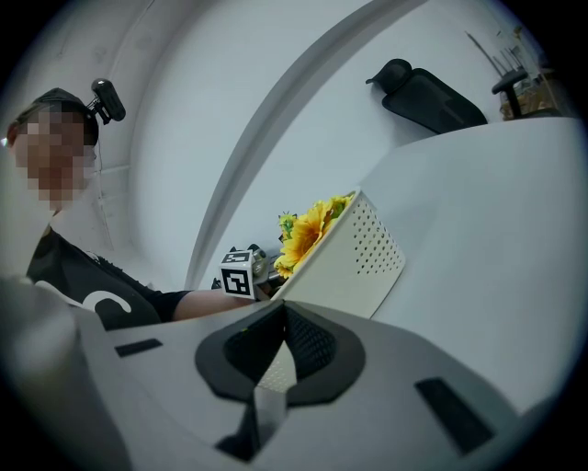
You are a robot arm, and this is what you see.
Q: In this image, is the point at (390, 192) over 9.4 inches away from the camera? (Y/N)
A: Y.
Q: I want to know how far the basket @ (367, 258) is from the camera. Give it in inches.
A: About 6.4 inches from the camera.
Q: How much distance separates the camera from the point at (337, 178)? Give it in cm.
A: Its depth is about 79.3 centimeters.
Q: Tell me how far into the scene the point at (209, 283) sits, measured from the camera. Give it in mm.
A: Roughly 1628 millimeters from the viewpoint.
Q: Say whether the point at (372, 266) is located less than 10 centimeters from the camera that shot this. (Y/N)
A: N.
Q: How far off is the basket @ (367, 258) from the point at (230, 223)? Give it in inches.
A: roughly 45.0 inches
